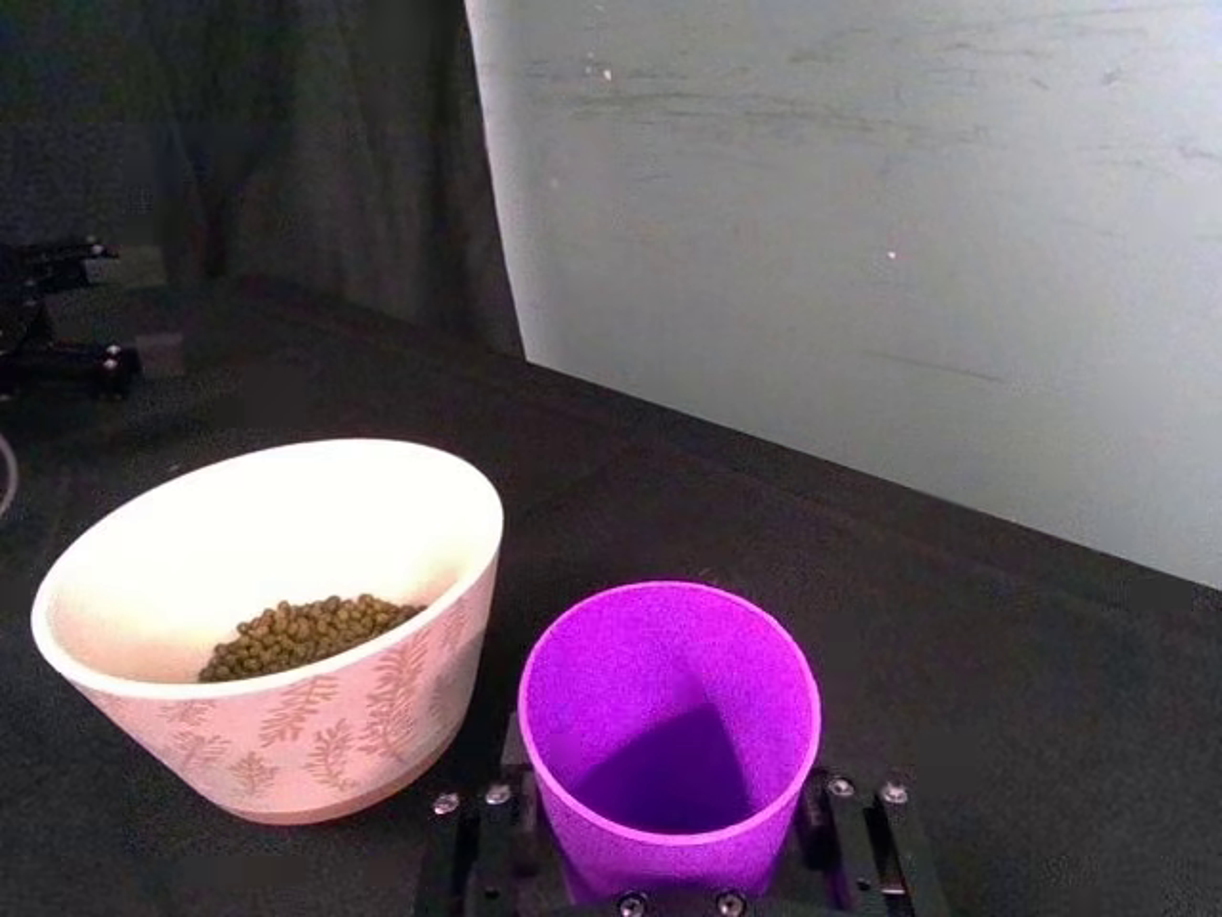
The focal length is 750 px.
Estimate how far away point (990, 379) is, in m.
0.63
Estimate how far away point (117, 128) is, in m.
0.71
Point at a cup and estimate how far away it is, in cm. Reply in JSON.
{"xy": [669, 702], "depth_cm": 16.3}
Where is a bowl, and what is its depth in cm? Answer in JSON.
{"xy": [392, 520], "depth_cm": 28.9}
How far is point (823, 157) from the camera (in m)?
0.65
